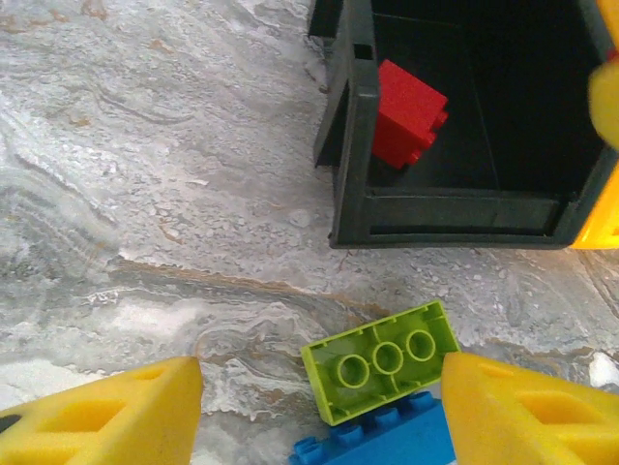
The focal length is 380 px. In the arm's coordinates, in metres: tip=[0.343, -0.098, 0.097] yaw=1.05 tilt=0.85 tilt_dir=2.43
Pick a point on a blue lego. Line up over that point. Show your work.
Blue lego: at (377, 444)
Spot straight below the gripper: (280, 380)
Offset right in the picture ≈ 0.033 m
Offset up in the picture ≈ -0.023 m
Picture right, in the arm's axes = (cos(yaw), sin(yaw)) = (cos(1.05), sin(1.05)) = (0.498, 0.867)
Picture up, in the arm's axes = (-sin(yaw), cos(yaw)) = (-0.867, 0.498)
Move = offset right * picture right + offset up * picture up = 0.033 * (0.498, 0.867) + (-0.023) * (-0.867, 0.498) = (0.036, 0.017) m
New position = tip + move = (0.343, -0.098) + (0.036, 0.017) = (0.379, -0.081) m
Distance to move = sqrt(0.036^2 + 0.017^2) = 0.040 m
Lined up already (within 0.02 m)? 0.040 >= 0.02, so no
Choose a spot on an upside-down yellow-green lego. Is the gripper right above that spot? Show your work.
Upside-down yellow-green lego: at (381, 363)
Spot straight below the gripper: (280, 380)
Offset right in the picture ≈ 0.042 m
Offset up in the picture ≈ 0.007 m
Picture right, in the arm's axes = (cos(yaw), sin(yaw)) = (cos(1.05), sin(1.05)) = (0.498, 0.867)
Picture up, in the arm's axes = (-sin(yaw), cos(yaw)) = (-0.867, 0.498)
Move = offset right * picture right + offset up * picture up = 0.042 * (0.498, 0.867) + 0.007 * (-0.867, 0.498) = (0.015, 0.040) m
New position = tip + move = (0.343, -0.098) + (0.015, 0.040) = (0.358, -0.058) m
Distance to move = sqrt(0.015^2 + 0.040^2) = 0.043 m
Lined up (within 0.02 m)? 0.043 >= 0.02, so no
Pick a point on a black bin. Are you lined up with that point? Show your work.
Black bin: at (445, 208)
Spot straight below the gripper: (280, 380)
Offset right in the picture ≈ 0.063 m
Offset up in the picture ≈ 0.069 m
Picture right, in the arm's axes = (cos(yaw), sin(yaw)) = (cos(1.05), sin(1.05)) = (0.498, 0.867)
Picture up, in the arm's axes = (-sin(yaw), cos(yaw)) = (-0.867, 0.498)
Move = offset right * picture right + offset up * picture up = 0.063 * (0.498, 0.867) + 0.069 * (-0.867, 0.498) = (-0.028, 0.089) m
New position = tip + move = (0.343, -0.098) + (-0.028, 0.089) = (0.315, -0.009) m
Distance to move = sqrt((-0.028)^2 + 0.089^2) = 0.093 m
Lined up (within 0.02 m)? 0.093 >= 0.02, so no
